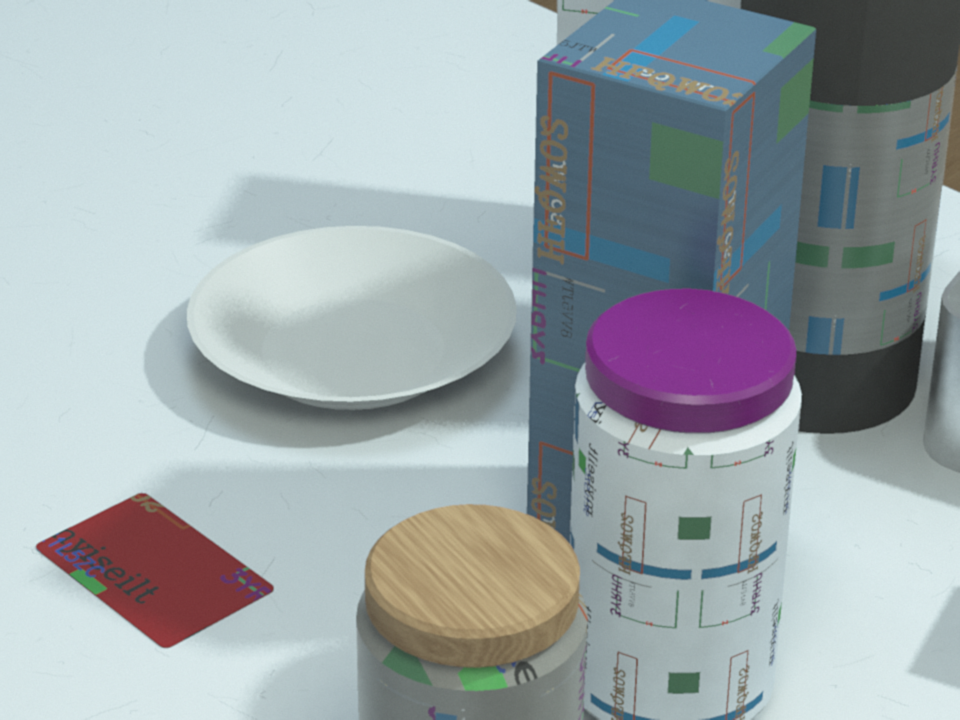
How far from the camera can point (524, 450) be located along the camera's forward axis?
1050mm

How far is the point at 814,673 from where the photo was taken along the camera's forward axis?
3.058 feet

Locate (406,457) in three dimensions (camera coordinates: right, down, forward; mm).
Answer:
(-30, 40, 1045)

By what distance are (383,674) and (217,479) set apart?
0.269m

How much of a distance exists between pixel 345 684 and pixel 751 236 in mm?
221

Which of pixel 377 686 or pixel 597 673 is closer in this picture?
pixel 377 686

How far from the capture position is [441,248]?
1144 millimetres

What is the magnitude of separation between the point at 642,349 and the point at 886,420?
260 millimetres

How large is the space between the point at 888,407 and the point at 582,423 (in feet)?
0.846

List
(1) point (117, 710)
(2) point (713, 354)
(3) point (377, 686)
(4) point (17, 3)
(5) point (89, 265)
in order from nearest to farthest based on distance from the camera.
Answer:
(3) point (377, 686) → (2) point (713, 354) → (1) point (117, 710) → (5) point (89, 265) → (4) point (17, 3)

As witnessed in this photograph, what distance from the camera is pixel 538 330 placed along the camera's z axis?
0.927 m

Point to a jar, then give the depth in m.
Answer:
(683,504), 0.834 m

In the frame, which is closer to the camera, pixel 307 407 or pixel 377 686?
pixel 377 686

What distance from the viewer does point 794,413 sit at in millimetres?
842

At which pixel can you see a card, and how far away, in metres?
[154,569], 0.979 metres

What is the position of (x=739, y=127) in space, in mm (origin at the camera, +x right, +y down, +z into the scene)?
(88, -79, 854)

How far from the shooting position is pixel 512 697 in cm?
77.0

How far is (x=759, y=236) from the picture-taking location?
90.2 cm

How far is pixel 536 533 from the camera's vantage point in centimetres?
79.9
